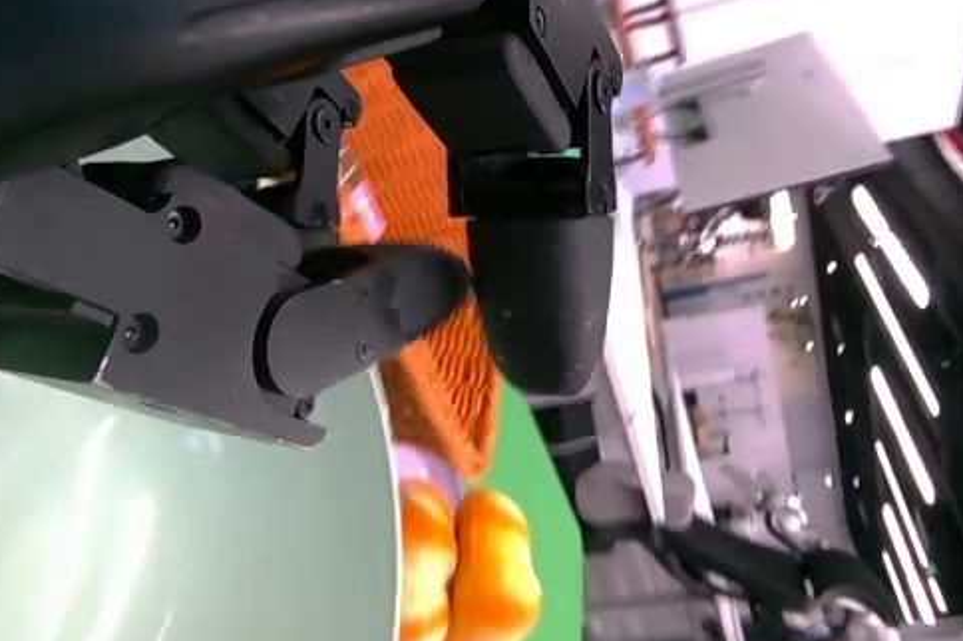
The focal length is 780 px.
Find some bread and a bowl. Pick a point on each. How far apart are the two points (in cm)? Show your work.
Bread: pixel (466, 582), depth ≈ 41.8 cm
Bowl: pixel (100, 534), depth ≈ 25.5 cm
Offset across the image ≈ 14.5 cm
Depth offset = 41.8 − 25.5 = 16.3 cm
Distance = √(offset across the image² + depth offset²) = √(14.5² + 16.3²) = 21.8 cm
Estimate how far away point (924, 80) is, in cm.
235.5
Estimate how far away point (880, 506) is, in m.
5.926
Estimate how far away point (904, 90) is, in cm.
238.5
